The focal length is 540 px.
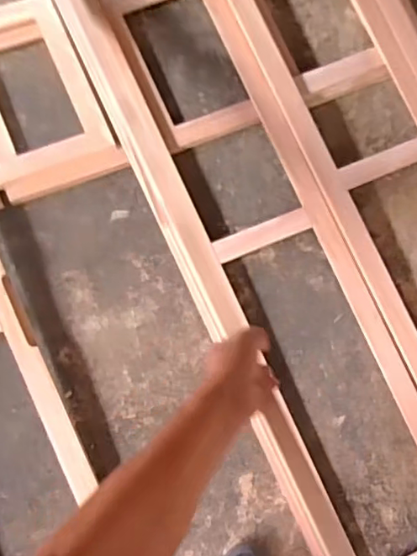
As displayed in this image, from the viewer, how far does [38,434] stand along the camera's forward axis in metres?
1.39

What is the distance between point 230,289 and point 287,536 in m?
0.64

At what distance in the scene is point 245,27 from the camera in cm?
166.6

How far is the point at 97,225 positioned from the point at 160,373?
0.43 meters

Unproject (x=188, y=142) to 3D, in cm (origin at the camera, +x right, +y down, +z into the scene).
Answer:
(-3.6, -33.8, 159.2)

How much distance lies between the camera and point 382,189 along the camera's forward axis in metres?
1.52

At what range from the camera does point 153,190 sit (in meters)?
1.53

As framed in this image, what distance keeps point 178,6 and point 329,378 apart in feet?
3.66

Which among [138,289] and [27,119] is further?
[27,119]

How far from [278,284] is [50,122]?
761 mm

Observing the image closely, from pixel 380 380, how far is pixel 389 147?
678 mm

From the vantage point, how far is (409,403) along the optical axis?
4.231 ft

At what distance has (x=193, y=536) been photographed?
4.044 feet

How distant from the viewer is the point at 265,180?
156.0 centimetres

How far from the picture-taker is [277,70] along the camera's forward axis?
161.2cm

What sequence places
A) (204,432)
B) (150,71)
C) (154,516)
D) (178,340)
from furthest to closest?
(150,71) → (178,340) → (204,432) → (154,516)

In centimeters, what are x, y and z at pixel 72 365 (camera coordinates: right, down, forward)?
(-33.7, 23.7, 142.8)

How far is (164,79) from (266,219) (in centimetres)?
47.4

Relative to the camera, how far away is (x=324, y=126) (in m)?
1.58

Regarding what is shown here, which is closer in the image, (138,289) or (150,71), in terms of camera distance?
(138,289)

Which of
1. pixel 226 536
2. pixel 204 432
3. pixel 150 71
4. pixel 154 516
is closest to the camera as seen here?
pixel 154 516

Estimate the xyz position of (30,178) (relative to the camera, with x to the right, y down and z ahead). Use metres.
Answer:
(-0.447, -0.231, 1.609)

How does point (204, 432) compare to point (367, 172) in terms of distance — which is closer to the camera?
point (204, 432)
